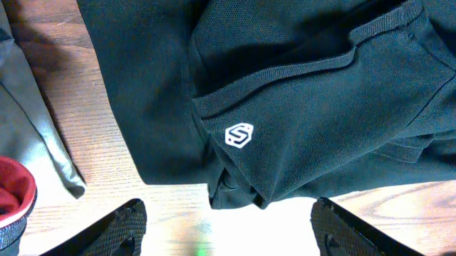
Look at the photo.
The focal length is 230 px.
Compute the lateral displacement of the cloth seen at 282,99 from the center of the fingertips.
3.4 cm to the right
depth from camera for the cloth seen at 282,99
14.6 cm
Along the approach axis only, how far from the fingertips to the small white label seen at 238,134?
6.3 cm
From the camera's perspective on the wrist, up or down to point at the cloth seen at 282,99?
up
how far should the hand go to the side and up or down to be in front of the small white label seen at 238,134
0.6 cm to the right, then 0.3 cm up
